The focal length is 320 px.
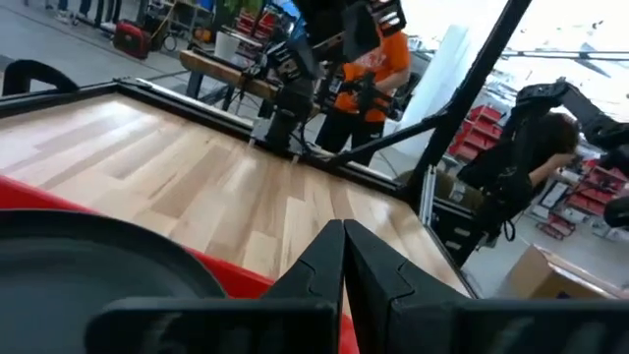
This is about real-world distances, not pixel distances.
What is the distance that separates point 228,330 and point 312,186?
0.631 meters

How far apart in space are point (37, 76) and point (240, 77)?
4.024 feet

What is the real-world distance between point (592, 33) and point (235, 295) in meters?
5.631

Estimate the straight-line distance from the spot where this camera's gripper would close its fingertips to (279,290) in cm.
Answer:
5.2

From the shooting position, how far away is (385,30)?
41.1cm

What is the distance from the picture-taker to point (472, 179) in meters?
2.132

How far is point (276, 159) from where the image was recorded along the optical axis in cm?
72.4

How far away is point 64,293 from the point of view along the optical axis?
238mm

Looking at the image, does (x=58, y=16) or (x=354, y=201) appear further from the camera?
(x=58, y=16)

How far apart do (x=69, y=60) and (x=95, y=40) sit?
4.488 feet

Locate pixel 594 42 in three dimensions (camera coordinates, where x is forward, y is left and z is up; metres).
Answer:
(4.085, -3.599, 1.775)

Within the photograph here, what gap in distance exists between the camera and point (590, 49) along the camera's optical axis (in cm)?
411.1

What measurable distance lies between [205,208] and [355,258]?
387 mm

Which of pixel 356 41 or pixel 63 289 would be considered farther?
pixel 356 41

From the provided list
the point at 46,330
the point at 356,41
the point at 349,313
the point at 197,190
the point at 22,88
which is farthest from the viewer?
the point at 22,88

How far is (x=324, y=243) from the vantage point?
8.4 cm

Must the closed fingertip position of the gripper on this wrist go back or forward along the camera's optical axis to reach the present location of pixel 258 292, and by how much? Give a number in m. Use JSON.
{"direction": "forward", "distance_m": 0.206}

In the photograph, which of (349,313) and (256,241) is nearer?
(349,313)

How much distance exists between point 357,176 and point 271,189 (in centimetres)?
28.6

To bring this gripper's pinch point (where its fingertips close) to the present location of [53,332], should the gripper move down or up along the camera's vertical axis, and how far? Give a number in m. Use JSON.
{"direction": "down", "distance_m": 0.083}

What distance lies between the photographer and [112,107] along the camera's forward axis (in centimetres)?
61.6

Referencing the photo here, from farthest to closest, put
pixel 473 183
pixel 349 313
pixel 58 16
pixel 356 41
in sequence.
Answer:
pixel 58 16 → pixel 473 183 → pixel 356 41 → pixel 349 313

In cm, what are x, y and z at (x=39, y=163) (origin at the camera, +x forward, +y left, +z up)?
(37.9, 33.3, 1.9)

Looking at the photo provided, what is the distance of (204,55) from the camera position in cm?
180.4

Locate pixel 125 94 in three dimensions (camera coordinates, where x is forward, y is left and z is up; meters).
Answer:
(0.704, 0.427, 0.189)

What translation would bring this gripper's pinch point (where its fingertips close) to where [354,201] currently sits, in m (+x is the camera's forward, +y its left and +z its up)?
(0.574, -0.071, -0.027)

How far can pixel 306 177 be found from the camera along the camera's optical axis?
0.692 m
